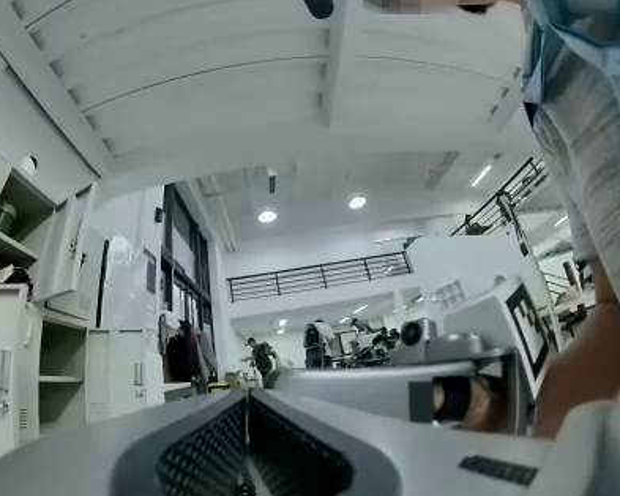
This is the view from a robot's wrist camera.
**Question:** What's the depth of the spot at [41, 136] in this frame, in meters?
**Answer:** 0.792

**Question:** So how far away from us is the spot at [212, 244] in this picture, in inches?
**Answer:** 211.4

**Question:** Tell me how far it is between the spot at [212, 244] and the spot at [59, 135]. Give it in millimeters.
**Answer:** 4552

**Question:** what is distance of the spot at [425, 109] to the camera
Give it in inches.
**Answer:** 74.1

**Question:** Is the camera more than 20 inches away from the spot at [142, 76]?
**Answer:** yep

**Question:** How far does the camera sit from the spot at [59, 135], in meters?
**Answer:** 0.939

